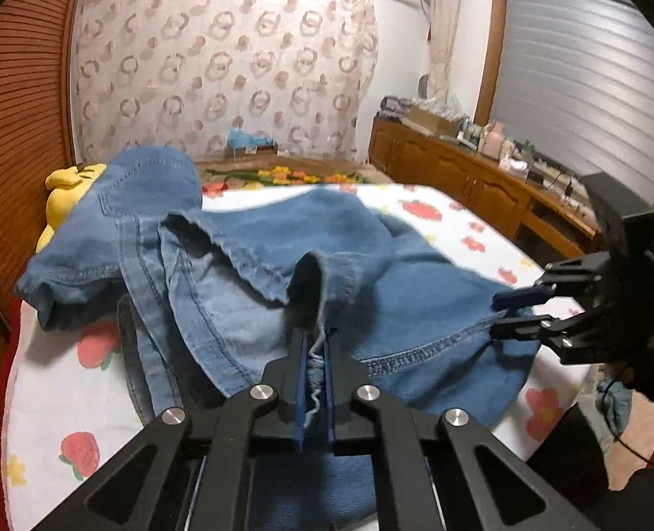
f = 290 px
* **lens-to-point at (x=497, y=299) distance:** 0.2 meters.
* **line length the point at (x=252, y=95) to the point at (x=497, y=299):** 2.0 meters.
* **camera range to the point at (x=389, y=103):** 2.0 meters.
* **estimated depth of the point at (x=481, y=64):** 1.5 meters.
